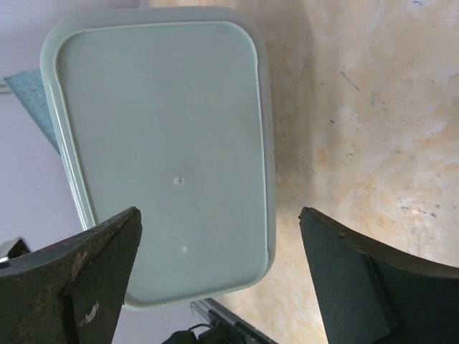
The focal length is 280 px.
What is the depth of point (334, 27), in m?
0.230
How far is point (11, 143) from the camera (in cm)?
78.0
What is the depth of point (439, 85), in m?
0.175
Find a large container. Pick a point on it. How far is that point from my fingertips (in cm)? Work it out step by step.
Where the fingertips would meet: pixel (222, 212), depth ≈ 14.9 cm
Large container: pixel (158, 97), depth ≈ 19.3 cm
Forward = object depth − fingertip depth = 19.3 − 14.9 = 4.4 cm
Right of the fingertips ≈ -4.5 cm
Down from the fingertips ≈ -7.3 cm
Distance = √(forward² + right² + down²) = √(4.4² + (-4.5)² + (-7.3)²) = 9.6 cm
